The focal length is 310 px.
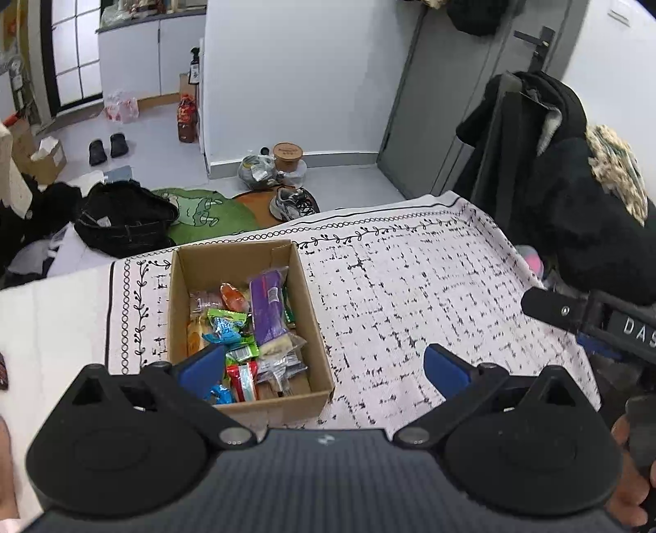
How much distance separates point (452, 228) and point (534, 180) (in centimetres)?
20.7

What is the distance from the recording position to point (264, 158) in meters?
1.23

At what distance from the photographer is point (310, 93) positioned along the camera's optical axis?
46.98 inches

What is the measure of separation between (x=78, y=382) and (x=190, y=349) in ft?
0.90

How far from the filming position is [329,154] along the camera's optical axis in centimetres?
147.6

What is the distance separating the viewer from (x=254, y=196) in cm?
124.4

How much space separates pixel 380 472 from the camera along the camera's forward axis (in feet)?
0.16

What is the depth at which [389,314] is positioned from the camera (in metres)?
0.43

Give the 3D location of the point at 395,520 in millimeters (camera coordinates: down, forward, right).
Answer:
(40, 37, 12)

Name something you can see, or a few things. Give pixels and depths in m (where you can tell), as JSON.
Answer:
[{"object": "long purple packet", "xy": [267, 308], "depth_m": 0.343}, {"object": "black bag", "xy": [123, 217], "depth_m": 0.824}, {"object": "open cardboard box", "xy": [181, 304]}, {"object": "green mat", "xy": [205, 213], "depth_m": 1.143}]

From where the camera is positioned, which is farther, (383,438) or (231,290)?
(231,290)

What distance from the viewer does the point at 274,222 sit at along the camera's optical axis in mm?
1163

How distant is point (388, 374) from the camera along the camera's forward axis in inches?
14.61

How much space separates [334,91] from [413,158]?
0.49 metres

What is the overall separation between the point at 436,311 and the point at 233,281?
0.984 feet

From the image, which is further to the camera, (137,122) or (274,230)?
(137,122)

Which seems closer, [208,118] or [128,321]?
[128,321]

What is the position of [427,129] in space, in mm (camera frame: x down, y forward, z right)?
(-650, 1214, 463)
